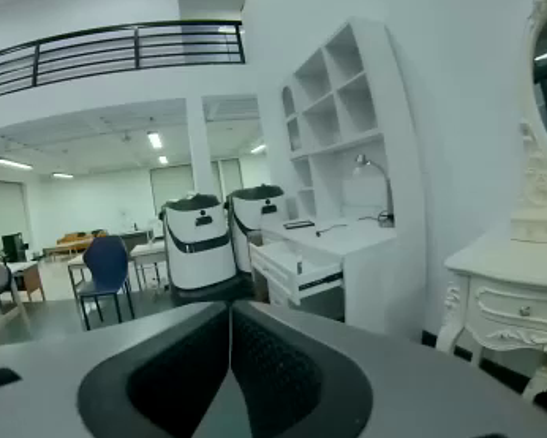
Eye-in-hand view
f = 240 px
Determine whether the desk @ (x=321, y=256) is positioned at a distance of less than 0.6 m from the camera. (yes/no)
no
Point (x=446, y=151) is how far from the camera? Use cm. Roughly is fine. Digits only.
102
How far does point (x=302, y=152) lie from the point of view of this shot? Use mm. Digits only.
1741
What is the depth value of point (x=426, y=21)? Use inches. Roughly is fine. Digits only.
33
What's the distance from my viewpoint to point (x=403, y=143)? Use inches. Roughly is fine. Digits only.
44
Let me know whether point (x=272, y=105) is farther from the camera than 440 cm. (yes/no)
no
